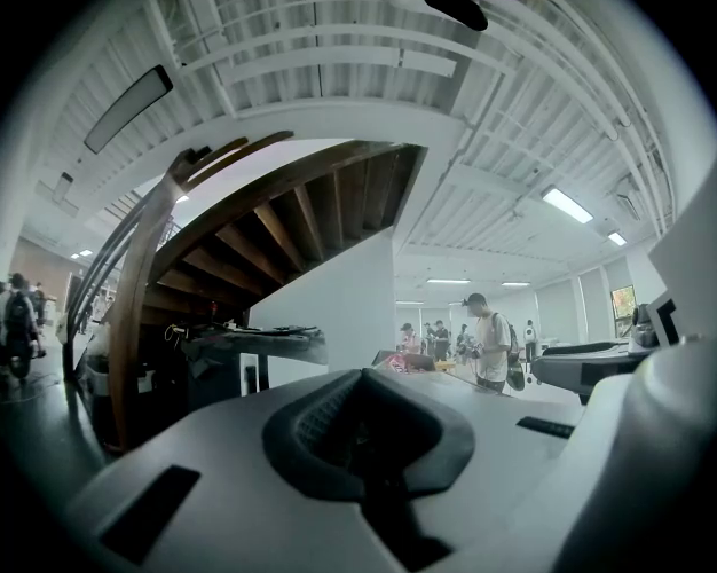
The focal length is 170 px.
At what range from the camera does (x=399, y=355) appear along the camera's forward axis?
3.177 ft

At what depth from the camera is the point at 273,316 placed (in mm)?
1986

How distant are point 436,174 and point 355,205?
810mm

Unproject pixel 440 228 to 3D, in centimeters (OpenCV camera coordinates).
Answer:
(134.2, -94.8, 261.4)

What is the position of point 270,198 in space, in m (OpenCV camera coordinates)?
(-0.523, -0.523, 0.907)

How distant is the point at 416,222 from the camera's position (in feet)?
6.801

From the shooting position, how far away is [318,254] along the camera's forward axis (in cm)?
196.7

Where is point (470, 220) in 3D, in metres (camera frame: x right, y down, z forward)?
(1.741, -1.026, 2.339)

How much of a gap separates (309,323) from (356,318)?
22.29 inches

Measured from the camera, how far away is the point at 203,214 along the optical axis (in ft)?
2.727

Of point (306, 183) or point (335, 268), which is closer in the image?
point (306, 183)

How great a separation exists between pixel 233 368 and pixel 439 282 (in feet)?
16.461

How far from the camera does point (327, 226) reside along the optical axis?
168.5 centimetres

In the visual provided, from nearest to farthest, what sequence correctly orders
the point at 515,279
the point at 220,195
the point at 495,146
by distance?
the point at 220,195, the point at 495,146, the point at 515,279

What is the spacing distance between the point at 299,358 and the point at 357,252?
1.726 metres

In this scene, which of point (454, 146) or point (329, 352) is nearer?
point (454, 146)

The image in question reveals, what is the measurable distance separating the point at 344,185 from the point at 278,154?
1.850ft

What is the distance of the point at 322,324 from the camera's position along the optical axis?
2017 mm

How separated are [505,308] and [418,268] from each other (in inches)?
148.71

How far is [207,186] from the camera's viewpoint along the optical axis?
888 mm

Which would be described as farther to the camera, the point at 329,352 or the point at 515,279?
the point at 515,279

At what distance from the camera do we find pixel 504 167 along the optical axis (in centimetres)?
133.2

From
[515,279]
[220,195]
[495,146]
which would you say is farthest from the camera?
[515,279]
